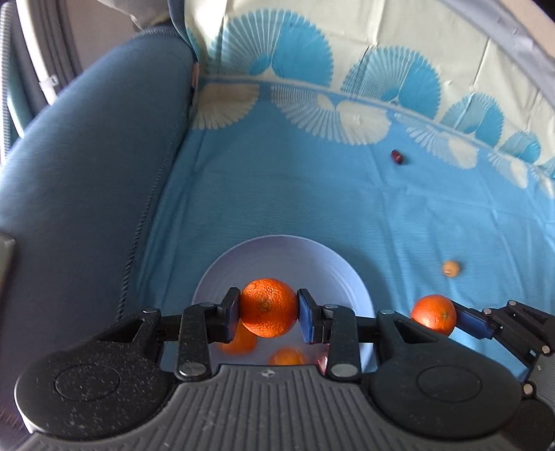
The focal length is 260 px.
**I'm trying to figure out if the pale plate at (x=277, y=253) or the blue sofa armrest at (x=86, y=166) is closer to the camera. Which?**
blue sofa armrest

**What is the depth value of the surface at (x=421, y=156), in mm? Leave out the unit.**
464

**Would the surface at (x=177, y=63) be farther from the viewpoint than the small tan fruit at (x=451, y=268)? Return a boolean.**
true

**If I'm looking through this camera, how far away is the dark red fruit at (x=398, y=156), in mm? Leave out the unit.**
429

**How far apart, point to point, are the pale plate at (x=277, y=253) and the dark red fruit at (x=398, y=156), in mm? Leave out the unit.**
311

